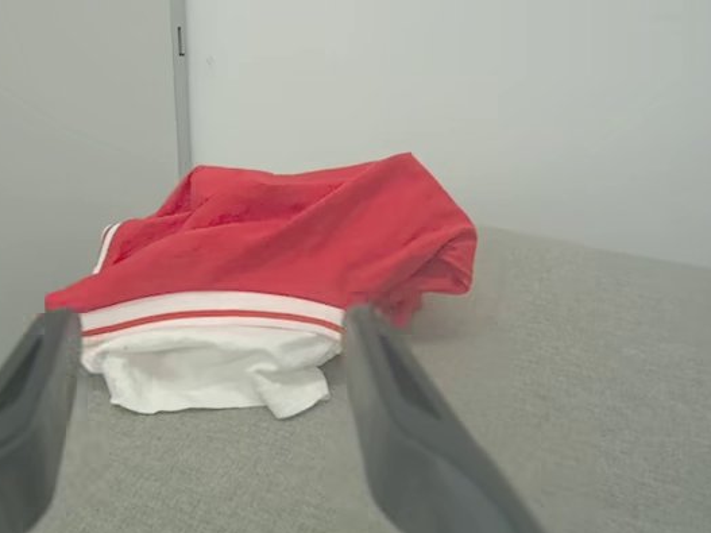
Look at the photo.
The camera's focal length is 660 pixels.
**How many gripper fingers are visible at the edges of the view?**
Two gripper fingers are visible.

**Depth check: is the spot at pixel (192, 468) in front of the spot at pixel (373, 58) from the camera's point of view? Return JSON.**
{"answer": true}

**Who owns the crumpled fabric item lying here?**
I can't tell who owns it from the photo.

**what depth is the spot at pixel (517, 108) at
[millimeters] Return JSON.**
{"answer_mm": 744}

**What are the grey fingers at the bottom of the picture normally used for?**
They are normally used for gripping and picking up objects.

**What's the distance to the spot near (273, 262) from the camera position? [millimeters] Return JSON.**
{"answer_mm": 340}

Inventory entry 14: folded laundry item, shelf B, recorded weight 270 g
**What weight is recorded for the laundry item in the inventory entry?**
The recorded weight is 270 g.

